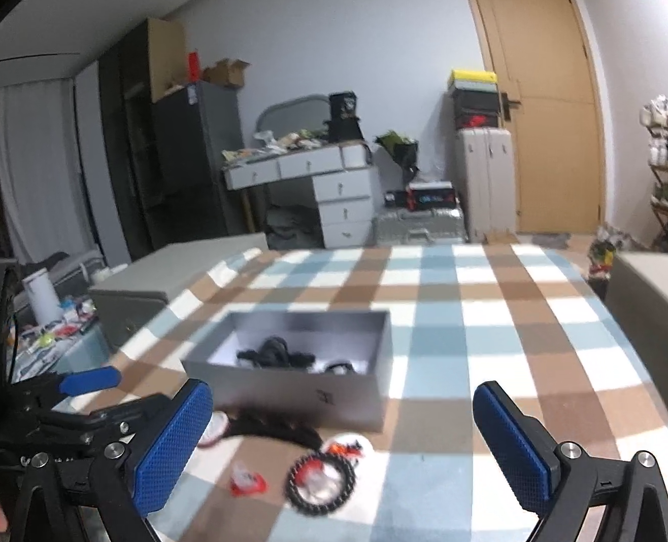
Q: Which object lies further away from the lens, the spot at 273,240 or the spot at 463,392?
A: The spot at 273,240 is further.
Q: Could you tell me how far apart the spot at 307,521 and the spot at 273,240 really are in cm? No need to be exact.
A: Around 205 centimeters, point to point.
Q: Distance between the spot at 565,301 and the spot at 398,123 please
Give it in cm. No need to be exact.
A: Close to 195 centimeters.
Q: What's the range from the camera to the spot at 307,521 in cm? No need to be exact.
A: Estimated at 16 centimeters.
